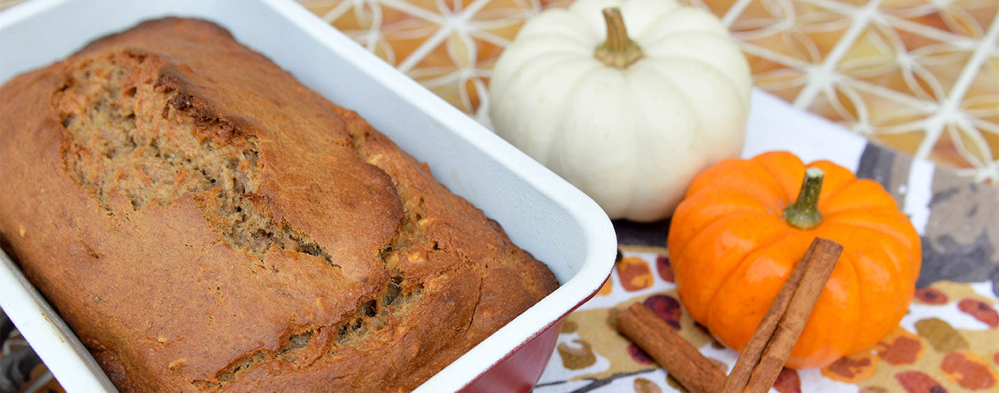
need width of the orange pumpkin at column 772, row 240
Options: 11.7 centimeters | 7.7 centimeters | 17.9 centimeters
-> 7.7 centimeters
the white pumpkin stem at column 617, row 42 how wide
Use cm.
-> 1.4 centimeters
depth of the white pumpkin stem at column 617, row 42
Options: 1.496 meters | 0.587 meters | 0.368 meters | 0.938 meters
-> 0.368 meters
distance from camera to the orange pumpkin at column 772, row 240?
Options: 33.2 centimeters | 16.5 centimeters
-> 33.2 centimeters
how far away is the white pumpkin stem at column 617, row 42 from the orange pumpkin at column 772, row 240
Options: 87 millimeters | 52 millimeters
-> 87 millimeters
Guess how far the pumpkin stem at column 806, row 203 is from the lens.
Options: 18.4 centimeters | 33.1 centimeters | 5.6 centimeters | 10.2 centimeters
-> 33.1 centimeters
